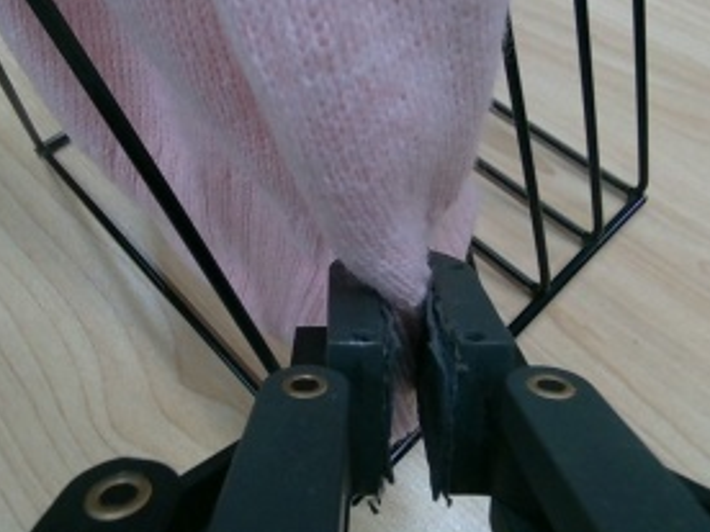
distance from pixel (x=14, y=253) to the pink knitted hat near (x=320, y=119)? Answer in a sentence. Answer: The distance is about 18.4 cm.
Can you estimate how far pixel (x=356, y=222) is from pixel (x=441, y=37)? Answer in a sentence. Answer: It comes to 2.9 cm.
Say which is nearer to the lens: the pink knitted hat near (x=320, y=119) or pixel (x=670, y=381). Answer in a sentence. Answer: The closer one is the pink knitted hat near (x=320, y=119).
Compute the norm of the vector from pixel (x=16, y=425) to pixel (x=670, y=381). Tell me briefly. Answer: Roughly 21.1 cm.
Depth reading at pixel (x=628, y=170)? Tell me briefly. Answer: Roughly 22.8 cm from the viewpoint.
